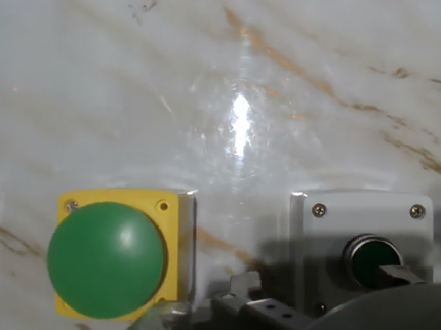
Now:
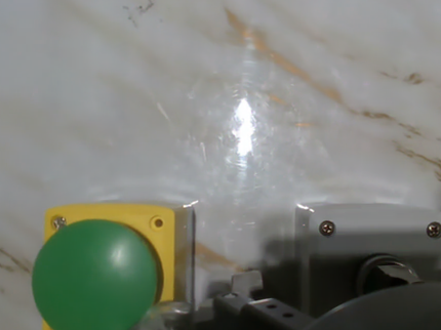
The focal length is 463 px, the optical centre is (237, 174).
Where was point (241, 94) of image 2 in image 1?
[239, 88]
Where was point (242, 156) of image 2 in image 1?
[240, 146]
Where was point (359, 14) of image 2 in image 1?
[350, 13]
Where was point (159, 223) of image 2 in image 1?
[164, 207]
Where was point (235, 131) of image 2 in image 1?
[233, 123]
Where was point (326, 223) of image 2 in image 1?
[318, 206]
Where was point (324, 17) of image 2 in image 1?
[317, 16]
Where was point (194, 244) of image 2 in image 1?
[195, 230]
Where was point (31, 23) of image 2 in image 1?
[40, 20]
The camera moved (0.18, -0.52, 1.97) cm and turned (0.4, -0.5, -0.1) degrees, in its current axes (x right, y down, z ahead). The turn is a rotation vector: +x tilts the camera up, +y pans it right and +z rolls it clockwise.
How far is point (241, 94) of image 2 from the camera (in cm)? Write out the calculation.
Same point in image 1: (239, 88)
Lens distortion: small
With the camera's turn undone = (239, 88) rotated by (-0.4, 0.5, 0.1) degrees = (243, 91)
Parallax in y = 91 - 94 = -3 px, too small to triangulate
Estimated depth ~ 30.9 cm
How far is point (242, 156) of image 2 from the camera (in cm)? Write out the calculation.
Same point in image 1: (240, 146)
Lens distortion: small
With the camera's turn undone = (240, 146) rotated by (-0.4, 0.5, 0.1) degrees = (244, 149)
Parallax in y = 149 - 156 = -7 px, too small to triangulate
Estimated depth ~ 30.8 cm
